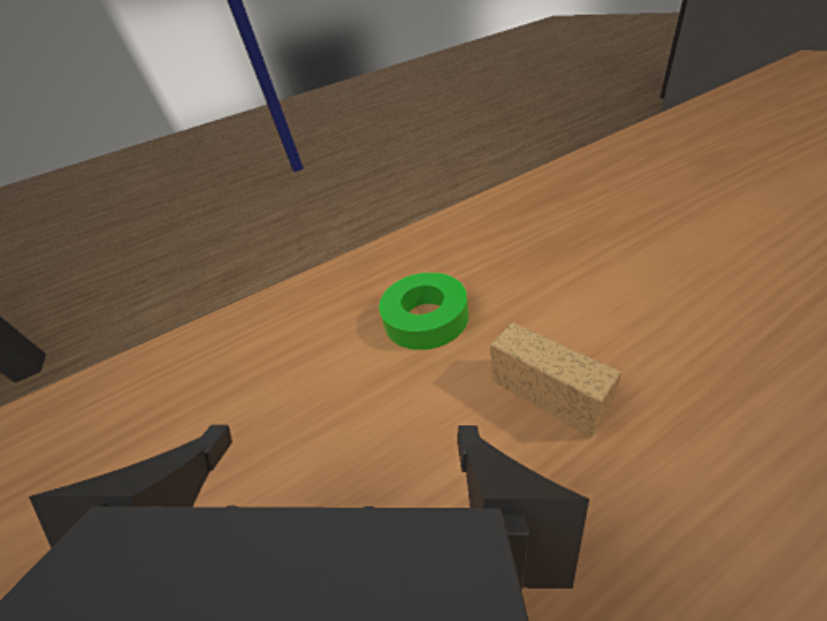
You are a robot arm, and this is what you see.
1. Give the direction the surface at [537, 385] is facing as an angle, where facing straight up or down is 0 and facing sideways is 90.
About 90 deg.
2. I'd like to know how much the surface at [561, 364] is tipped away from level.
About 0 deg.
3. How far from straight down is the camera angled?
About 49 deg.
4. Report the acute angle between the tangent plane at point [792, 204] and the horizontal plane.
About 0 deg.
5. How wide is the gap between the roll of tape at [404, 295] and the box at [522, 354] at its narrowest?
About 4.2 cm.
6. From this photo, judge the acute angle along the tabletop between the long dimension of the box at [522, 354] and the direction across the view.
About 44 deg.
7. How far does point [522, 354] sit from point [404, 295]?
About 11.0 cm.
